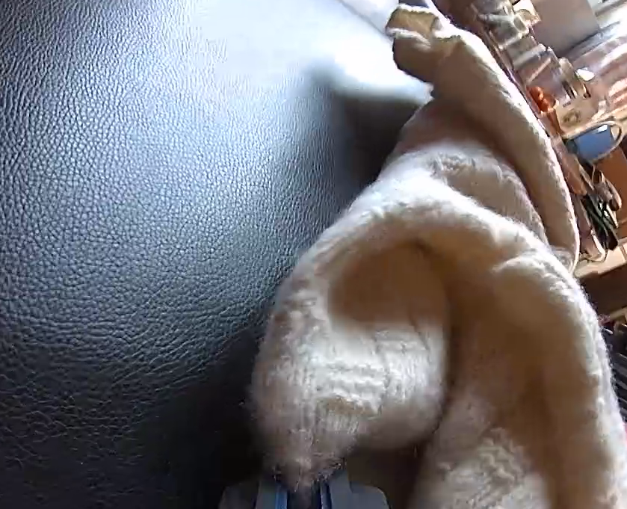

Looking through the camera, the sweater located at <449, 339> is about 13.6 centimetres away.
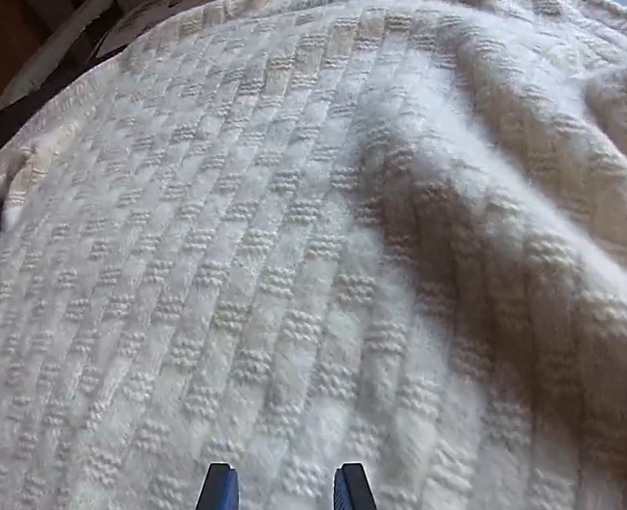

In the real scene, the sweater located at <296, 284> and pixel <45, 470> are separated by 14.6 centimetres, point to point.
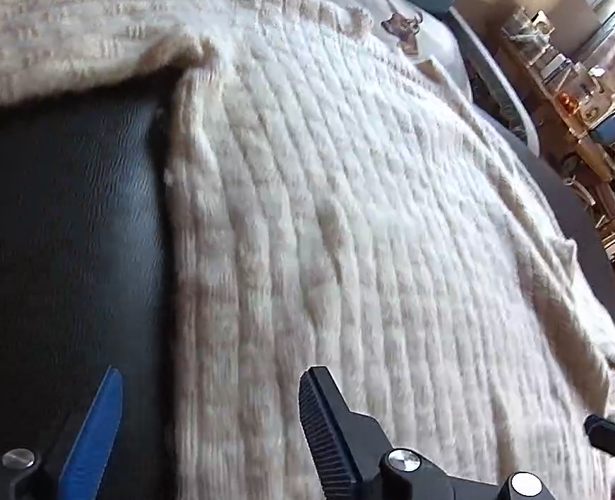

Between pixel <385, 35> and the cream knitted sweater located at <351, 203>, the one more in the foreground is the cream knitted sweater located at <351, 203>.
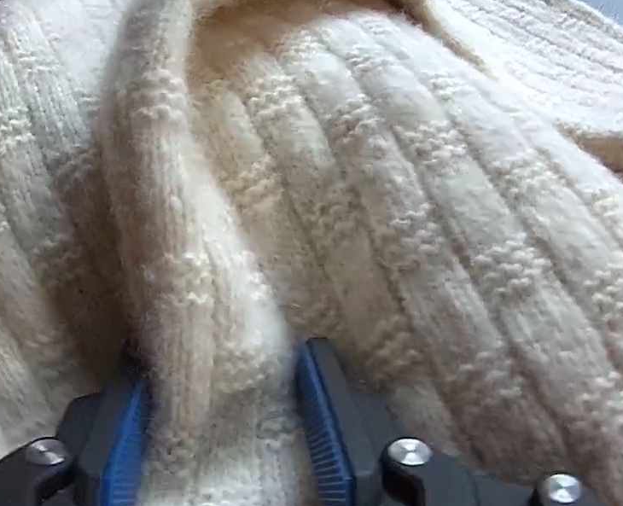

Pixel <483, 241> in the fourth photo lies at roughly 10.5 centimetres from the camera.
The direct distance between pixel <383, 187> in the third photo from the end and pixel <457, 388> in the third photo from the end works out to 9.8 centimetres.
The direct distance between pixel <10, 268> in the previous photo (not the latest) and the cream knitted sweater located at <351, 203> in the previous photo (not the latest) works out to 16.8 centimetres.
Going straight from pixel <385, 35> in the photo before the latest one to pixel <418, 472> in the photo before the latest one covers 84.5 centimetres.
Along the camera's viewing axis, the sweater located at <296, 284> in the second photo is 20.4 centimetres out.
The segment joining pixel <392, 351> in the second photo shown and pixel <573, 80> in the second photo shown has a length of 18.8 centimetres.
